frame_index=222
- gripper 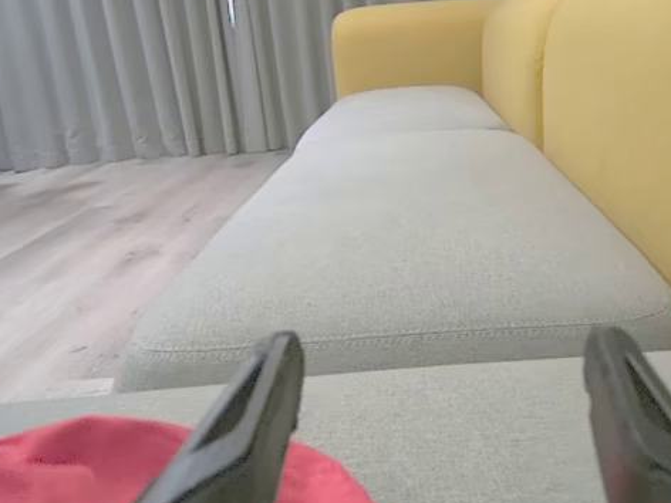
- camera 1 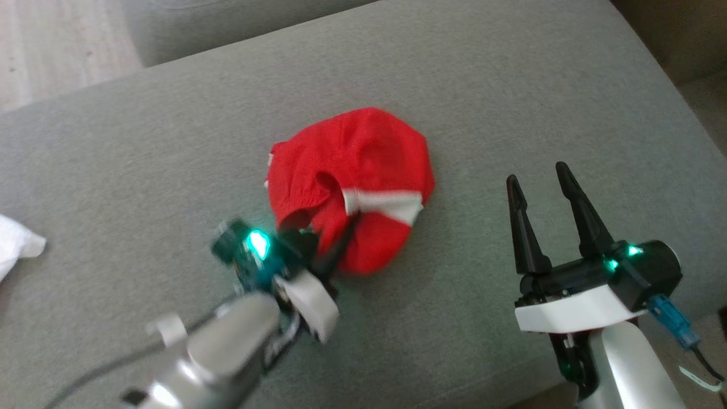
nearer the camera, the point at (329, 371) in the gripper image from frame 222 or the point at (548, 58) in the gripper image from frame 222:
the point at (329, 371) in the gripper image from frame 222
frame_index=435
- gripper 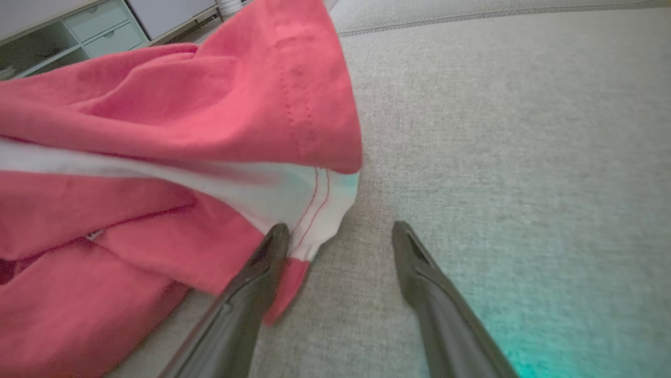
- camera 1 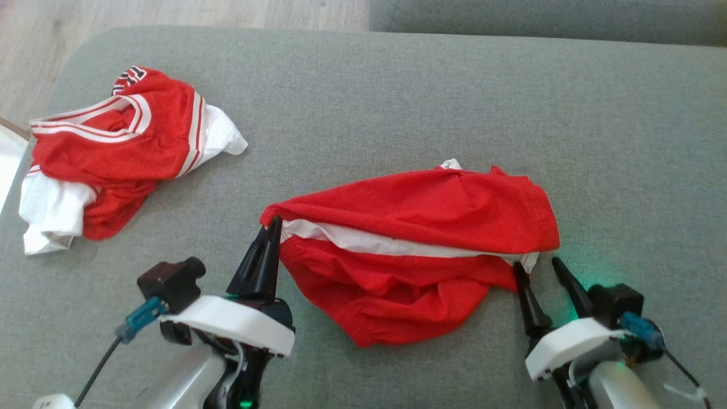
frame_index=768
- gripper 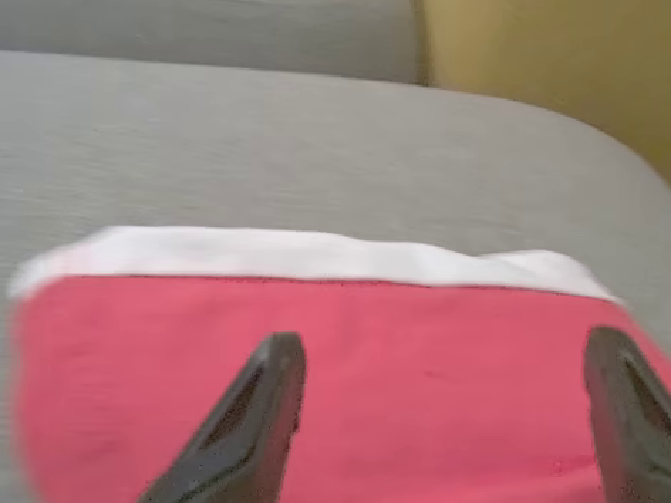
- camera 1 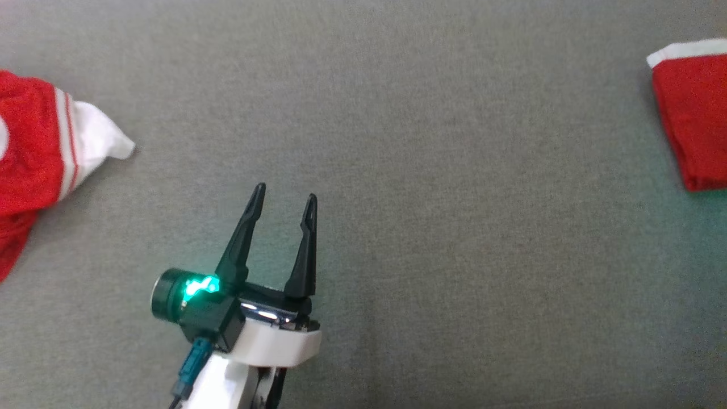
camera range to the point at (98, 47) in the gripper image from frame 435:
1.54 metres
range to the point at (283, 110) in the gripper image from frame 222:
3.80 metres
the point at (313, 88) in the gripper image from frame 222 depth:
3.76 metres
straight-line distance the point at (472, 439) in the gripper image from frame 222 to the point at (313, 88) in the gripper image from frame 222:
3.52 metres
